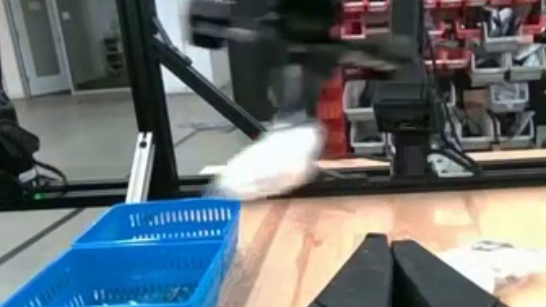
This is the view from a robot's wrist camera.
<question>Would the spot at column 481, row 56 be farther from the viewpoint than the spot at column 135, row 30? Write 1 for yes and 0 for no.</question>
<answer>1</answer>
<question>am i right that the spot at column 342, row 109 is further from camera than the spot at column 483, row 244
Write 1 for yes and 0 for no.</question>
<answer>1</answer>
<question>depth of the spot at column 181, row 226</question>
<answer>61 centimetres</answer>
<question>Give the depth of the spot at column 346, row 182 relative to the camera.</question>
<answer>73 centimetres</answer>
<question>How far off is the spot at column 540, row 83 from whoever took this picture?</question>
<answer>210 centimetres</answer>
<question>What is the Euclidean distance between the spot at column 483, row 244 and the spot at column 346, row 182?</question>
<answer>24 centimetres</answer>
